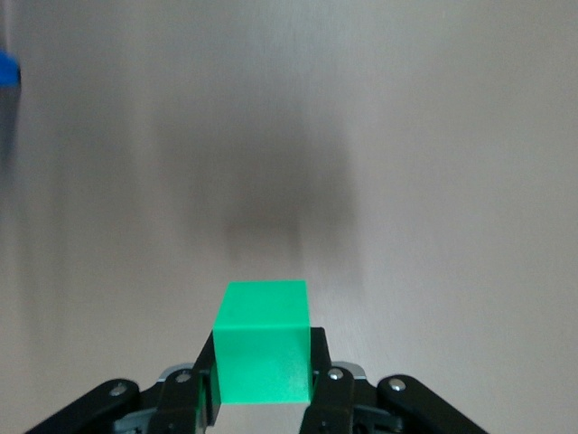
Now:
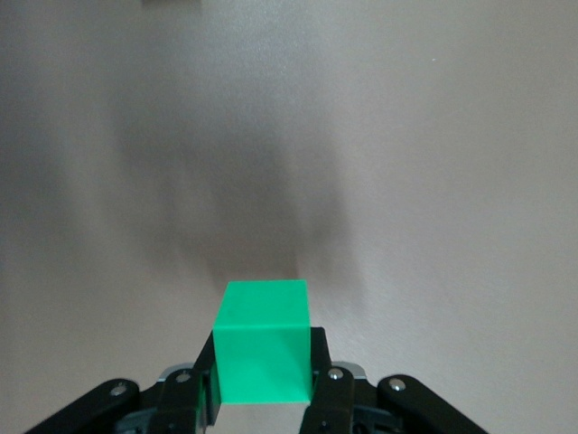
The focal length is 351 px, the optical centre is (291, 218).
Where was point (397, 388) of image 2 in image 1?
on the gripper
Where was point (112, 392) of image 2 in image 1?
on the gripper
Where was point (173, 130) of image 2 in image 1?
[216, 44]
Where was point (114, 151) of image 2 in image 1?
[164, 56]
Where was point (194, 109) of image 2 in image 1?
[236, 29]
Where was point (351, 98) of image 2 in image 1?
[370, 35]
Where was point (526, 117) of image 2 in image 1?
[518, 70]
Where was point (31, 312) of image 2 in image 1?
[79, 181]
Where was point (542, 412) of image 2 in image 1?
[495, 323]
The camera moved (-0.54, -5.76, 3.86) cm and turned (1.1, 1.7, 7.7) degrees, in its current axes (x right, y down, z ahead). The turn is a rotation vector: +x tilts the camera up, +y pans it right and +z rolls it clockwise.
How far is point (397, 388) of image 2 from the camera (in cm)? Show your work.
Same point in image 1: it moves with the camera, so can't triangulate
Estimated depth: about 10.5 cm
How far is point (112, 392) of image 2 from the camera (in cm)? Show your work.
Same point in image 1: it moves with the camera, so can't triangulate
Estimated depth: about 10.5 cm
